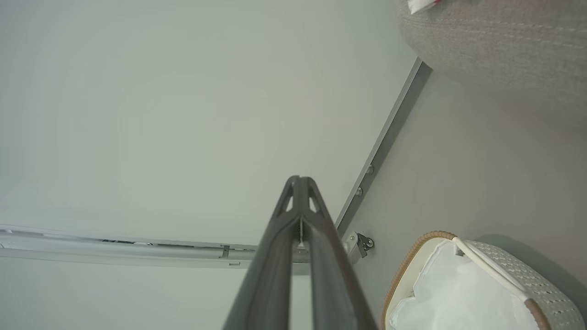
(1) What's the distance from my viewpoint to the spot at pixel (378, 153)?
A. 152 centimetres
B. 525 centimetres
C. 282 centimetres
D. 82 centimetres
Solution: D
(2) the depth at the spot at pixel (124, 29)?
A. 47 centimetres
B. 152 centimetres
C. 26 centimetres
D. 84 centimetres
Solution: A
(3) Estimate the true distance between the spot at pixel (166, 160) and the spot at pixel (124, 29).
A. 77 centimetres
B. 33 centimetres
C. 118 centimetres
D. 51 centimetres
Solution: B
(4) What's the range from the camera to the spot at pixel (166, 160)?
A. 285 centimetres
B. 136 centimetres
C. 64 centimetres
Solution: C
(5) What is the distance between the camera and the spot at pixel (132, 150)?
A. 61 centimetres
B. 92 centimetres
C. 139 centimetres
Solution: A
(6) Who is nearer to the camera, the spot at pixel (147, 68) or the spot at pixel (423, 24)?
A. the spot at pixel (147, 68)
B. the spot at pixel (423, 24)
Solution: B
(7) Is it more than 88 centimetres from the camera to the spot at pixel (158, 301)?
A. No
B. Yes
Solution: A
